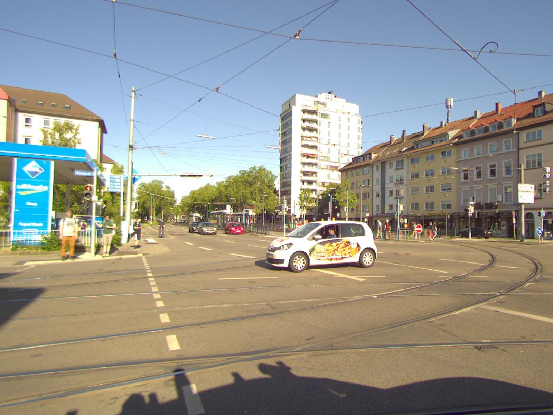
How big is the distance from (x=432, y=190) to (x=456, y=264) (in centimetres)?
5155

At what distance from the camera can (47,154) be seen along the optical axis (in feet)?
63.2

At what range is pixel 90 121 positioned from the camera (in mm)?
57333

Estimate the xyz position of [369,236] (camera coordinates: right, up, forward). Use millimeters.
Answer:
(3041, -907, 10893)

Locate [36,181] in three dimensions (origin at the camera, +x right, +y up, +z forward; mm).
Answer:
(-10556, 1115, 15547)

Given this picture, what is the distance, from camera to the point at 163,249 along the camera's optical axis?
17343mm

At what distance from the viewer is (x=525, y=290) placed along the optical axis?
23.1 ft

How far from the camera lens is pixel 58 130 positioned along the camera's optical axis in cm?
5108

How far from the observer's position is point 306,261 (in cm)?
997

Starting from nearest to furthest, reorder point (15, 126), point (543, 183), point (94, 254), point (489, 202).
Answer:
point (94, 254) < point (543, 183) < point (489, 202) < point (15, 126)

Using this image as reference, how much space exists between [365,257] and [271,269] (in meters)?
3.25

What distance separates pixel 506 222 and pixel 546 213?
5.63m

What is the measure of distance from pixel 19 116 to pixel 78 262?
180ft

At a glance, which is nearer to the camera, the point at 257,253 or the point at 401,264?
the point at 401,264

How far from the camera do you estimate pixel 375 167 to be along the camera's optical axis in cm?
7267

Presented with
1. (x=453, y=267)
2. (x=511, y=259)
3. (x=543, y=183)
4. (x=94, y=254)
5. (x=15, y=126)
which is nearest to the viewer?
(x=453, y=267)

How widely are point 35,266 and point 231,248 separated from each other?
331 inches

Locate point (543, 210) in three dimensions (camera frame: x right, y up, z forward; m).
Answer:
(30.07, -0.26, 36.86)

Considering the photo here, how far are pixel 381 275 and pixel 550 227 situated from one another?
47.7 metres

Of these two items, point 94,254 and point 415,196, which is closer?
point 94,254

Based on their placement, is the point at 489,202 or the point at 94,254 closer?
the point at 94,254

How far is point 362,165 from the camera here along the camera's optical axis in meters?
77.0

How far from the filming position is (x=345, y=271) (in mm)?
9307
